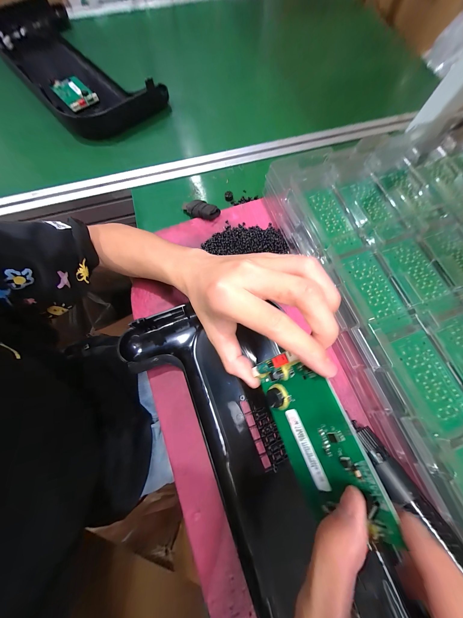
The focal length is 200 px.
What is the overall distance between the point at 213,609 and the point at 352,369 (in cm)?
28.9

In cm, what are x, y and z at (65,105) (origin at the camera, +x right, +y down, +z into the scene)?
(-36.6, -44.9, 43.8)

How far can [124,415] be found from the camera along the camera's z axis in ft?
1.174

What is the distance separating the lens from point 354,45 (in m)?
0.746

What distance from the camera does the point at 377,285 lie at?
25.8cm

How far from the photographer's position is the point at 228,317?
13.4 centimetres

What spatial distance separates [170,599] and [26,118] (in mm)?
1580

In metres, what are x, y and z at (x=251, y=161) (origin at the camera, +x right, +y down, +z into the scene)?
(0.039, -0.287, 0.387)

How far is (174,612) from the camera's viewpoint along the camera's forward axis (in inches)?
13.25

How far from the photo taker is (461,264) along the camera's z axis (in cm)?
26.9

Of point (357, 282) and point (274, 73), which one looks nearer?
point (357, 282)

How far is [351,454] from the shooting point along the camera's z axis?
0.377 feet

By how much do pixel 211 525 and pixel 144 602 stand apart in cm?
32.2

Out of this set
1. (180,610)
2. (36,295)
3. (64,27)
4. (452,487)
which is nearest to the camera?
(452,487)

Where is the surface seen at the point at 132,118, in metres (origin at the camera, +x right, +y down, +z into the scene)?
(-0.207, -0.399, 0.418)

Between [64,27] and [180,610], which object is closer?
[180,610]

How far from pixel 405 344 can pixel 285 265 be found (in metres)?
0.210

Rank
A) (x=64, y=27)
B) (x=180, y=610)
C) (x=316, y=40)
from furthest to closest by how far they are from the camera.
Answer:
(x=316, y=40), (x=64, y=27), (x=180, y=610)

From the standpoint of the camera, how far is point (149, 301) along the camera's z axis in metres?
0.293

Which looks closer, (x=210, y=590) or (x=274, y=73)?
(x=210, y=590)

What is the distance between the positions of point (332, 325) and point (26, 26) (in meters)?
1.094

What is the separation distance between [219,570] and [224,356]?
0.776ft

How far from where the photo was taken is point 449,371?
0.226 m
